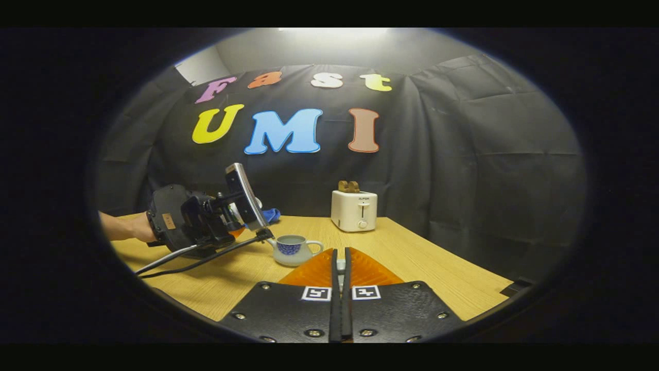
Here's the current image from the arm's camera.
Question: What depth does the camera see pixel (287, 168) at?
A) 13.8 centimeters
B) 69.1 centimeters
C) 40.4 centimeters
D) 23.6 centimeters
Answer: B

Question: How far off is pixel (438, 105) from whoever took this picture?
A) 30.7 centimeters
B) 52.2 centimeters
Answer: B

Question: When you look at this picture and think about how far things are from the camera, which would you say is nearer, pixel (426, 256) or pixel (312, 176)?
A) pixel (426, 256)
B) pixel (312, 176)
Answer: A

